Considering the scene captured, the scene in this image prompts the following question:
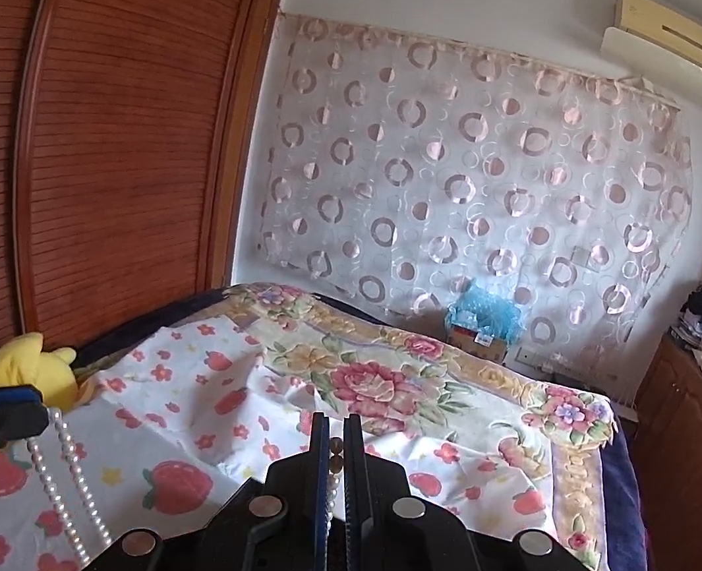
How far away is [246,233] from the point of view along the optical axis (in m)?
2.425

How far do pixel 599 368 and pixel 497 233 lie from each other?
90.1 centimetres

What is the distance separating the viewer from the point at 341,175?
2140mm

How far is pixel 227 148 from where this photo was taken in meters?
1.313

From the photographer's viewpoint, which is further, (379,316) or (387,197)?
(379,316)

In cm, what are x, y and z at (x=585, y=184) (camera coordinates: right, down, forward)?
(113.4, -51.3, 170.3)

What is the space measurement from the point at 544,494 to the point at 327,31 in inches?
91.57

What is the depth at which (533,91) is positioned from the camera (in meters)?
1.689

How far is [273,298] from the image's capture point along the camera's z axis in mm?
1479

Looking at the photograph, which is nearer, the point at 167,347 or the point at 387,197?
the point at 167,347

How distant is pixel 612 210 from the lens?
1.663 m

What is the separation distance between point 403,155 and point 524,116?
2.141 ft

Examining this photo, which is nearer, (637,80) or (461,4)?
(637,80)

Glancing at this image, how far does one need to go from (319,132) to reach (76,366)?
174.0 cm

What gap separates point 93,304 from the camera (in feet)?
3.135

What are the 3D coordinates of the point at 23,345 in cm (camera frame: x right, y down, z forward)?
(-59.0, 9.1, 55.2)

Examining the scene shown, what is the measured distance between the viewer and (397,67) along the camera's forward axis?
189.5 centimetres

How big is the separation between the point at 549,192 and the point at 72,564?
210.5cm

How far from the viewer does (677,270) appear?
157.9 centimetres

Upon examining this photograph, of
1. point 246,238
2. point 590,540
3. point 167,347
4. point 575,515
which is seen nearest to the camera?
point 590,540

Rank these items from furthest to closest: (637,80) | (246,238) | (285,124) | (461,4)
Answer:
(246,238), (285,124), (461,4), (637,80)

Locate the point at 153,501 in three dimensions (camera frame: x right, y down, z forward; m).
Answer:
(-0.210, 0.224, 0.348)

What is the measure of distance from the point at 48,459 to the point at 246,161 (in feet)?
7.201
